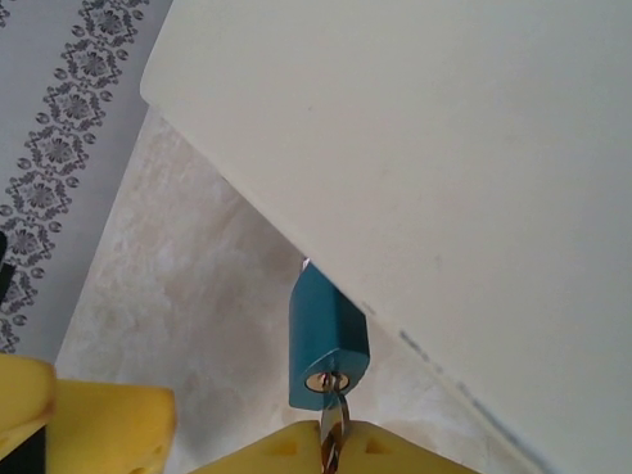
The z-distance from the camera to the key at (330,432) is 8.3 cm.
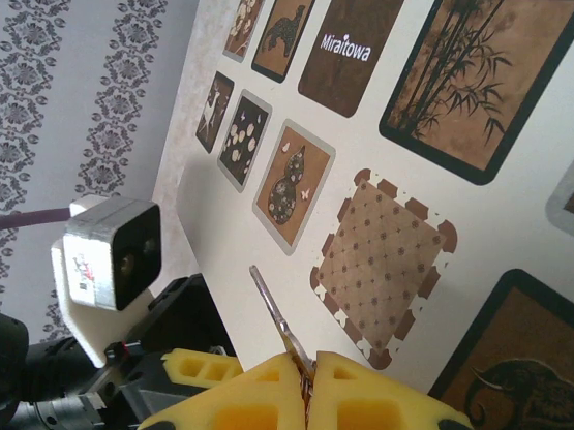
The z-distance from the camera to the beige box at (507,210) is 7.2 cm.
